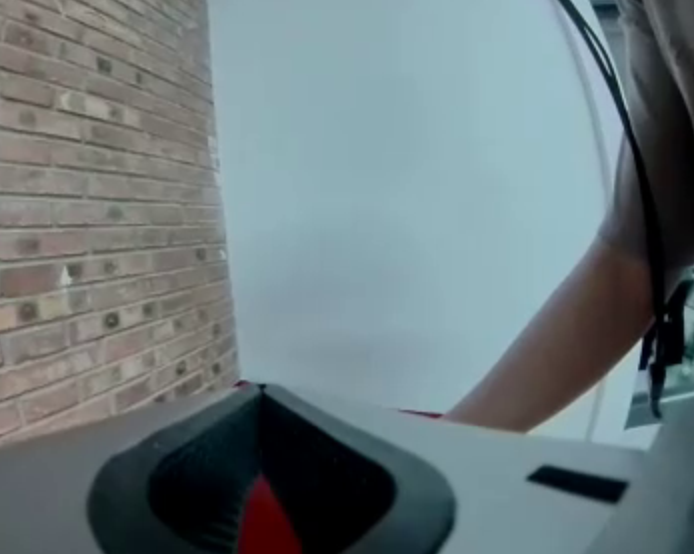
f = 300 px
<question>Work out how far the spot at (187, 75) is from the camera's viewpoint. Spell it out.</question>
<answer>Six hundred ninety-four millimetres</answer>
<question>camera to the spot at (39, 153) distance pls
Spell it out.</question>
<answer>Three hundred twenty-three millimetres</answer>
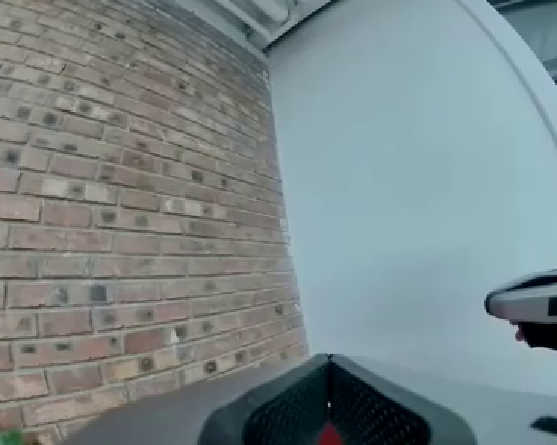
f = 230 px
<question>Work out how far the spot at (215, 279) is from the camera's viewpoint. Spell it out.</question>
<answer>Six hundred ninety-six millimetres</answer>
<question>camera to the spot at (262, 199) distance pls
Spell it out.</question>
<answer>Nine hundred sixty-one millimetres</answer>
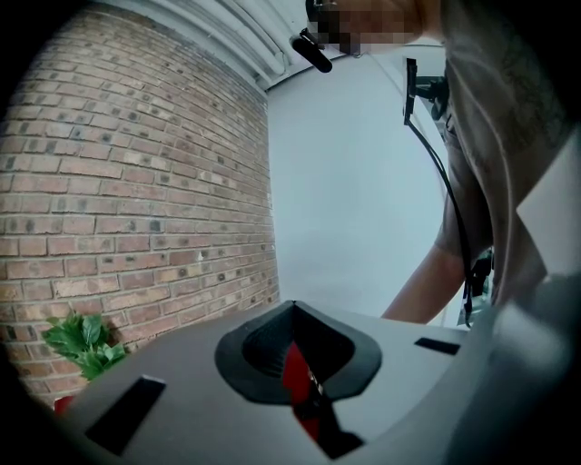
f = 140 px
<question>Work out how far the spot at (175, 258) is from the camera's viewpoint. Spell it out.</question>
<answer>Four hundred twenty-three millimetres</answer>
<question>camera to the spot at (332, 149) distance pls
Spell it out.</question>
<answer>Seven hundred fifty-nine millimetres</answer>
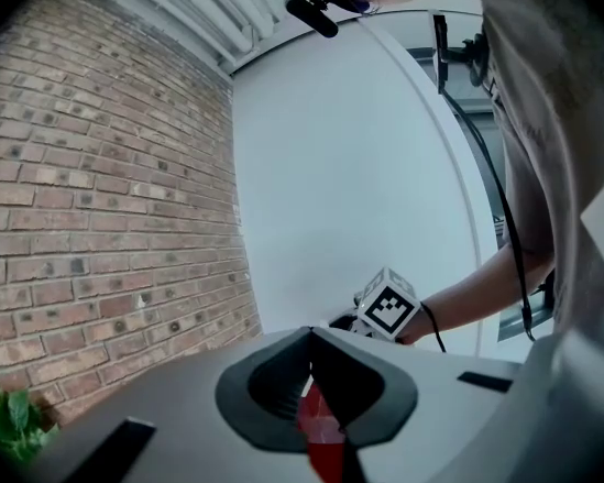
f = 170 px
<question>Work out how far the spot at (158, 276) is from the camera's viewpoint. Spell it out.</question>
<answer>Four hundred forty-one millimetres</answer>
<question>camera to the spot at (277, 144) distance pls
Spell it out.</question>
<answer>Eight hundred five millimetres</answer>
